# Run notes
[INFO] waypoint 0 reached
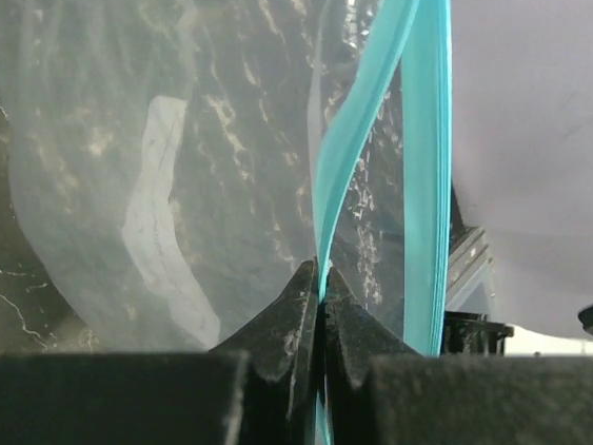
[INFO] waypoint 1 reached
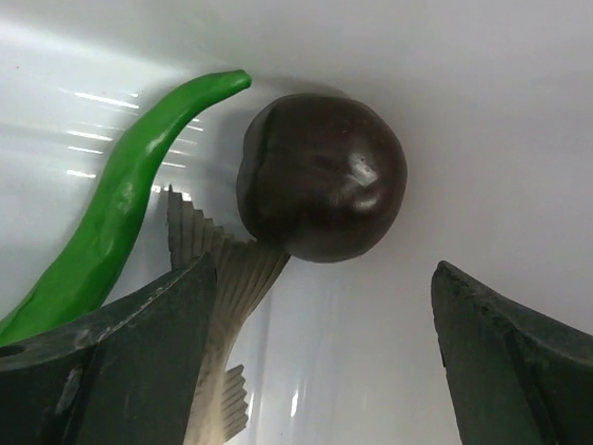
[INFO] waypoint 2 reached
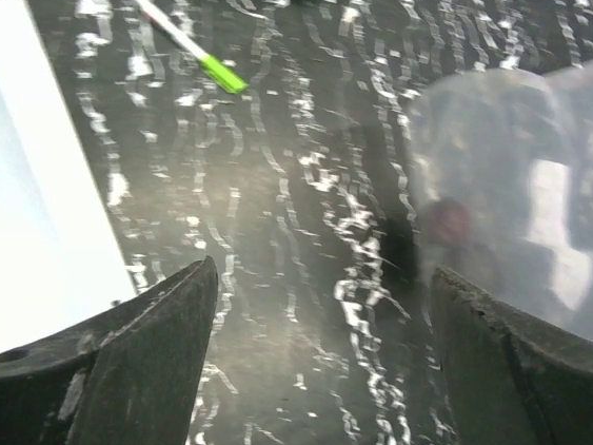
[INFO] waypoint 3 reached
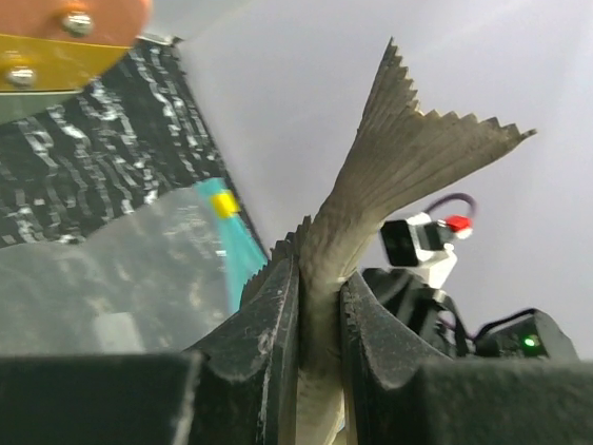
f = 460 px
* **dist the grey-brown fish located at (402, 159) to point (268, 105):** 79.8 centimeters
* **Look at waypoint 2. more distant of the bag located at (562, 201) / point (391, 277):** point (391, 277)
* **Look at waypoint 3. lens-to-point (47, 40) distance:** 36.4 centimeters
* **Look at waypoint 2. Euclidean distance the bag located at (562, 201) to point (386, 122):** 25.7 centimeters
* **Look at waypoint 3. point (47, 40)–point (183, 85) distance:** 50.5 centimeters
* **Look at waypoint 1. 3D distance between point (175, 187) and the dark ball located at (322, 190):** 5.8 centimeters
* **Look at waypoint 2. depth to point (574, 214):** 25.1 centimeters
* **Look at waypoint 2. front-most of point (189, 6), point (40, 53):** point (40, 53)
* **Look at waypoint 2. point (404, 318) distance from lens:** 48.2 centimeters
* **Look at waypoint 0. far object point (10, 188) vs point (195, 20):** point (195, 20)
